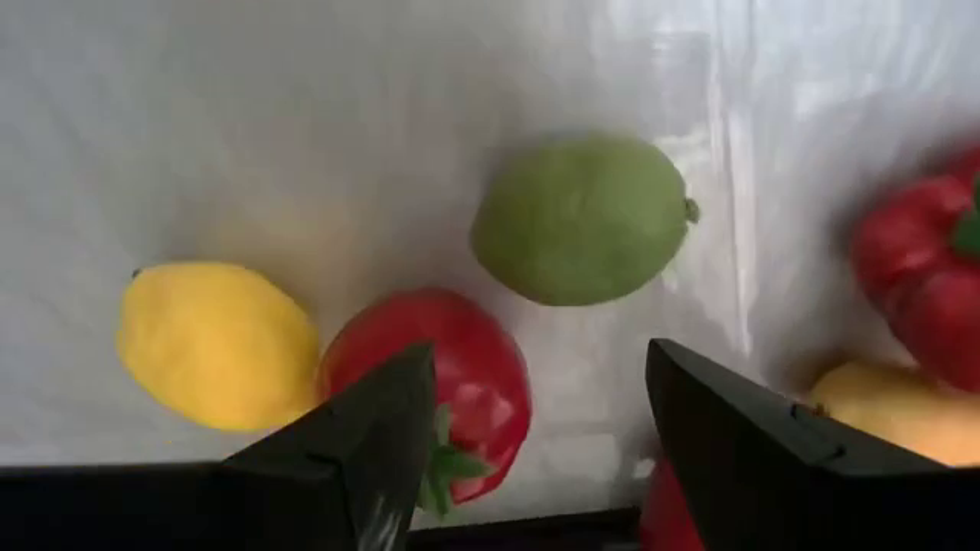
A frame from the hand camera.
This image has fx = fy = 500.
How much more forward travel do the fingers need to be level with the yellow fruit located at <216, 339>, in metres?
That'd be 0.040 m.
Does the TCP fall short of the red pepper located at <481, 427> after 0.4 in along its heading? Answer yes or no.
Yes.
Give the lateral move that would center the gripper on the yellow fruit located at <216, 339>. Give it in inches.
3.8 in left, approximately.
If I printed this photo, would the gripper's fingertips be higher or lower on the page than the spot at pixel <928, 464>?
In the photo, the gripper's fingertips appear higher than the spot at pixel <928, 464>.
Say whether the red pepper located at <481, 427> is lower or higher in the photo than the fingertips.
The red pepper located at <481, 427> is lower in the photo.
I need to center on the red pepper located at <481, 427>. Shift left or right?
It's left for the red pepper located at <481, 427>.
